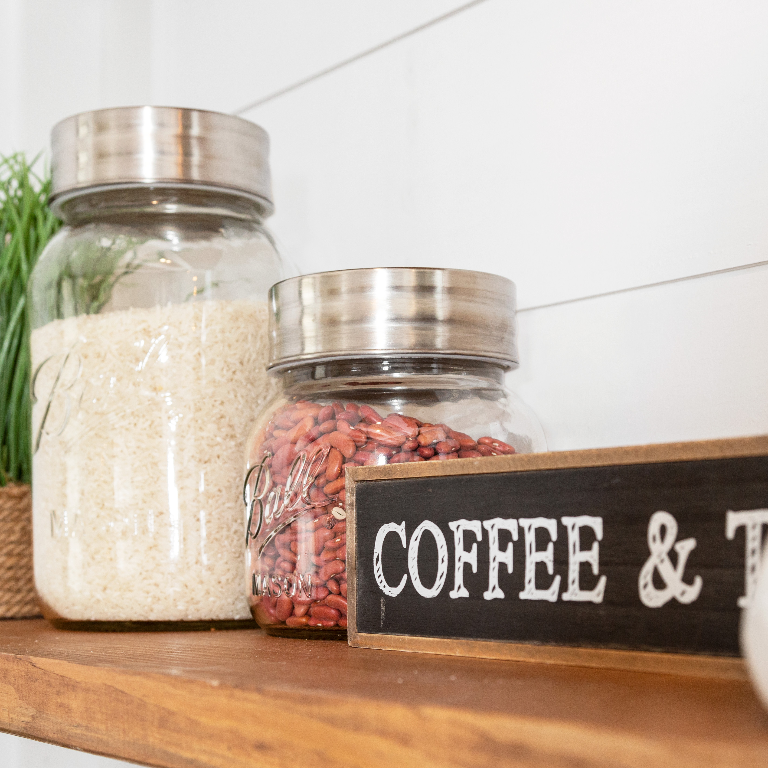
Comparing the silver metal jar lid at <394, 315> with pixel <4, 98>, the object at greater depth is pixel <4, 98>.
The distance from the camera to the tall mason jar of rice at <150, 367> comes out to 0.711 m.
From the silver metal jar lid at <394, 315> to the mason jar of red beans at <368, 414> it is 0.045 m.
The distance from the tall mason jar of rice at <150, 367> to pixel <738, 580> is 0.320 m.
Straight-line distance, pixel <4, 98> to pixel <124, 286>: 0.414 m.
Looking through the camera, the mason jar of red beans at <368, 414> is about 0.643 m away.
The z-distance from the camera to pixel <124, 286> is 0.731 m.
